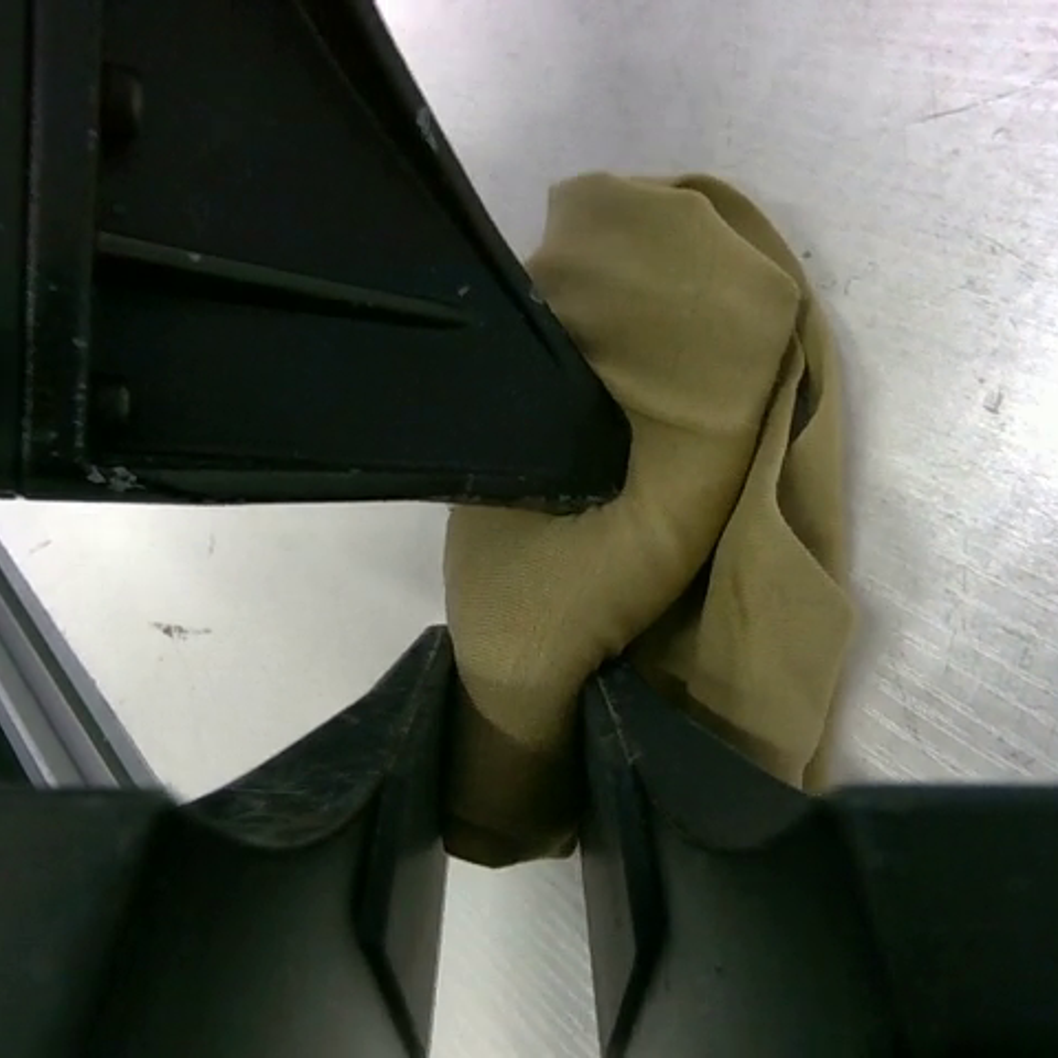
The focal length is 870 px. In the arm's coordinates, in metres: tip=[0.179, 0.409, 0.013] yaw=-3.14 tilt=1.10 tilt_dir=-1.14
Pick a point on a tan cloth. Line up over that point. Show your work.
Tan cloth: at (708, 567)
Going straight down, the gripper lands at: (554, 632)
Gap right in the image ≈ 0.035 m
Gap up in the image ≈ 0.012 m
Image right, in the arm's axes = (cos(yaw), sin(yaw)) = (cos(-3.14), sin(-3.14)) = (-1.000, -0.002)
Image up, in the arm's axes = (-sin(yaw), cos(yaw)) = (0.002, -1.000)
Move = gap right × image right + gap up × image up = 0.035 × (-1.000, -0.002) + 0.012 × (0.002, -1.000) = (-0.035, -0.012) m
Target = tip + move = (0.179, 0.409) + (-0.035, -0.012) = (0.144, 0.397) m
Length of the move = √((-0.035)² + (-0.012)²) = 0.037 m
Lined up before moving (within 0.02 m)? 0.037 ≥ 0.02, so no
